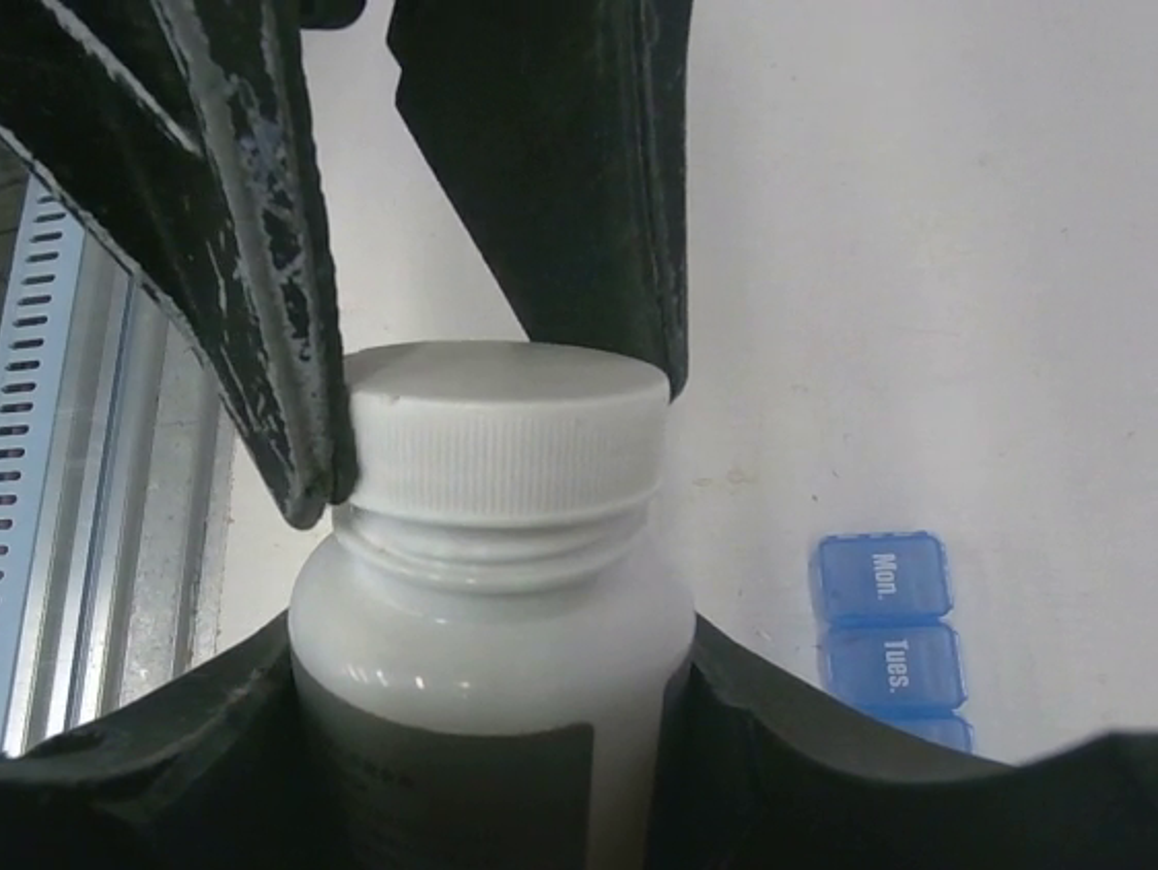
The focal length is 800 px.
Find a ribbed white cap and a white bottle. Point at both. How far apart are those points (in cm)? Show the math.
Ribbed white cap: at (479, 431), depth ≈ 7.5 cm
White bottle: at (491, 619), depth ≈ 8.3 cm
Gap across the image ≈ 1.9 cm
Depth gap = 8.3 - 7.5 = 0.8 cm
Total distance = √(gap across the image² + depth gap²) = √(1.9² + 0.8²) = 2.1 cm
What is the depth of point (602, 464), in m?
0.078
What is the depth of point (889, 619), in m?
0.253
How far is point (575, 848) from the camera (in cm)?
9.1
